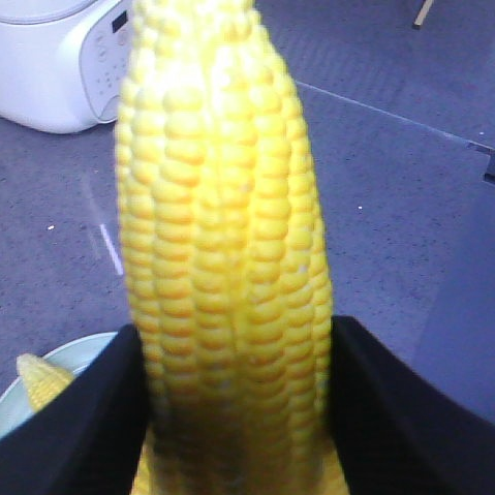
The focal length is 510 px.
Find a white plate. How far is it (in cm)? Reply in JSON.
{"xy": [11, 408], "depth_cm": 40.0}
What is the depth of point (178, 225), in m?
0.088
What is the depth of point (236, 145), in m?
0.086
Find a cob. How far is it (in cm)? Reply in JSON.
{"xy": [222, 231], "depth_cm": 8.8}
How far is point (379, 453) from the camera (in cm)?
6.6
